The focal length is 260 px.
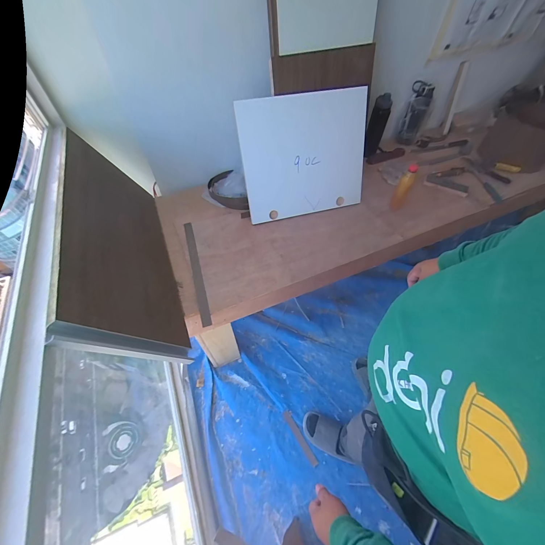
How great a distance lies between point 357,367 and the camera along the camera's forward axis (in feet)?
4.186

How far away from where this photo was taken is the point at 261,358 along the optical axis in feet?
4.348

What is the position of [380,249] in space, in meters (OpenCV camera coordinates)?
(0.391, -0.082, 0.933)

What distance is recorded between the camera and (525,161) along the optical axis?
118.7cm

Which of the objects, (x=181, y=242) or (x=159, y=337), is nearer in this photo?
(x=159, y=337)

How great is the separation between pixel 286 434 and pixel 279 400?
0.139m

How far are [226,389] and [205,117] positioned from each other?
1.287 metres

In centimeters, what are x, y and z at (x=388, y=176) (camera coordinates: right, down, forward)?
(51.7, -42.8, 114.6)

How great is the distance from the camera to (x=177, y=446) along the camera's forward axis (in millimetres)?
1072

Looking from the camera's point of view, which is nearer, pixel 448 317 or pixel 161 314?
pixel 448 317

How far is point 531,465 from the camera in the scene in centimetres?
13.9

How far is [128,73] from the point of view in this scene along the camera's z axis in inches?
43.50

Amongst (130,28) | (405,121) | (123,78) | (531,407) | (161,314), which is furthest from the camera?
(405,121)

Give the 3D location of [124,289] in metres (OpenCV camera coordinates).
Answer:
(-0.359, 0.041, 0.625)

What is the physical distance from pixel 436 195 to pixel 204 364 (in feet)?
4.399

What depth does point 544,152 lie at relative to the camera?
116.9 centimetres

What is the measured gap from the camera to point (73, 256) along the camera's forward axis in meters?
0.534

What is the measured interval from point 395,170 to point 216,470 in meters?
1.503

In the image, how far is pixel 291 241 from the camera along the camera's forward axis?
0.946 m

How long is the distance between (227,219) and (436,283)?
2.669ft

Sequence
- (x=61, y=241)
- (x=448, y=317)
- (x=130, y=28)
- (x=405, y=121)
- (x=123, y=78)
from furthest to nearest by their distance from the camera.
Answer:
1. (x=405, y=121)
2. (x=123, y=78)
3. (x=130, y=28)
4. (x=61, y=241)
5. (x=448, y=317)

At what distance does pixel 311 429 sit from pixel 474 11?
1.847 metres

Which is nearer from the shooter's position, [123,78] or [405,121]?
[123,78]
